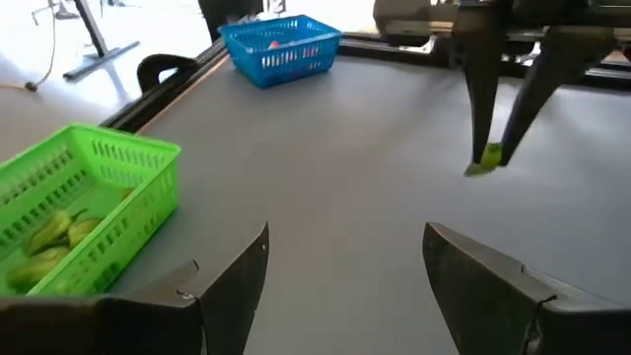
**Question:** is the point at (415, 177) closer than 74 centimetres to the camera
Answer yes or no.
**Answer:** Yes

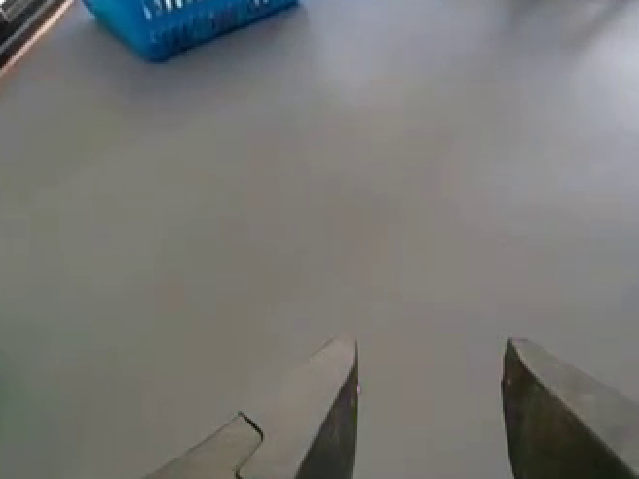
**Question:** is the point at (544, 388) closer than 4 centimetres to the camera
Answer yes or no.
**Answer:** No

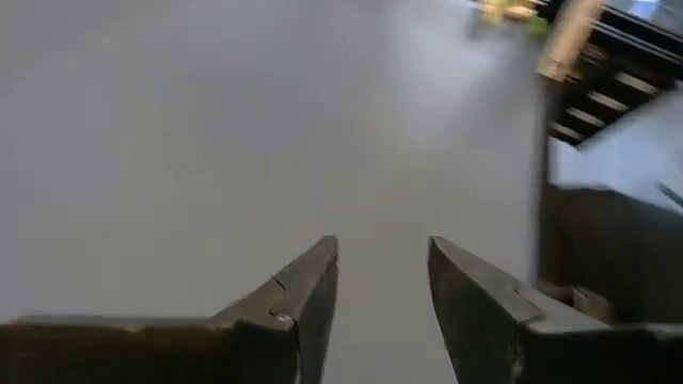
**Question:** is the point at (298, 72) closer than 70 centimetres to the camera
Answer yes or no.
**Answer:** Yes

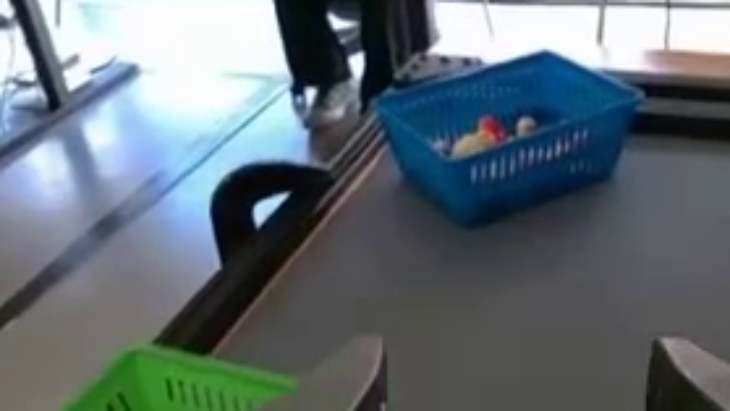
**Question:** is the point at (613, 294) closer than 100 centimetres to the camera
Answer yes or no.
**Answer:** Yes

